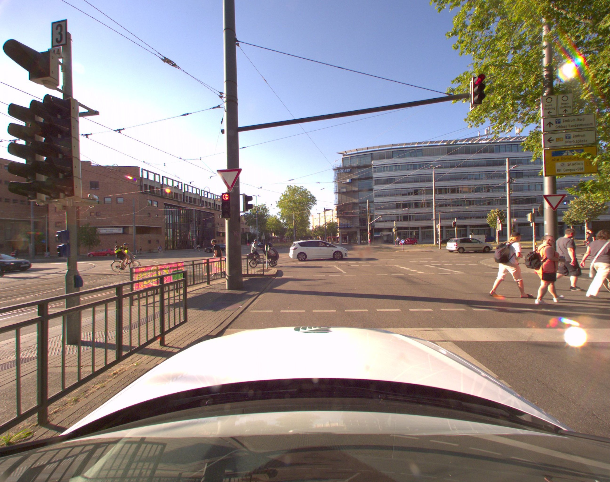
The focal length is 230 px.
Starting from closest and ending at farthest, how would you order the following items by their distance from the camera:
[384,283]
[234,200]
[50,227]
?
[234,200] < [384,283] < [50,227]

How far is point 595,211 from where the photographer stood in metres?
25.8

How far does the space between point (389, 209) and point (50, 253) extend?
261 feet

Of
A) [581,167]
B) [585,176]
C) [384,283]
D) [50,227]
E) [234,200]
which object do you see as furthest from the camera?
[50,227]

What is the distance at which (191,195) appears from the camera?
237 feet

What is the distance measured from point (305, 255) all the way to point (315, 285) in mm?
10117

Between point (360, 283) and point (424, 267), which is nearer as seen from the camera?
point (360, 283)

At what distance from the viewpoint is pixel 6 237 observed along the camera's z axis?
2038 inches

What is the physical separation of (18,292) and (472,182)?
72967 mm

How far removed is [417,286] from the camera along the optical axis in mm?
7432

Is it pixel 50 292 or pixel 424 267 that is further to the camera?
pixel 424 267

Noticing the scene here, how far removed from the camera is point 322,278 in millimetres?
9319

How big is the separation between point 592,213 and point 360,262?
31351 mm

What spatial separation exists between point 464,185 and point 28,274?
73593 millimetres

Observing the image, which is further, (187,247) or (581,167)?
(187,247)

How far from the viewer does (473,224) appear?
5845 centimetres

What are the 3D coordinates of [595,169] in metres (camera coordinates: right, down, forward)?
(12.35, -3.00, 9.85)

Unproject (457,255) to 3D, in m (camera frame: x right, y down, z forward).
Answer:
(12.52, 1.31, 19.29)

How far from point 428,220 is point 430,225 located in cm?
128

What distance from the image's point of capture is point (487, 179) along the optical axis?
5718 centimetres

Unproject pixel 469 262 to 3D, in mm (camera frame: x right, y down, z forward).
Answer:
(10294, 1420, 14666)

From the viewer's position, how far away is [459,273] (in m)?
10.2

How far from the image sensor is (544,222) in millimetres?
57911
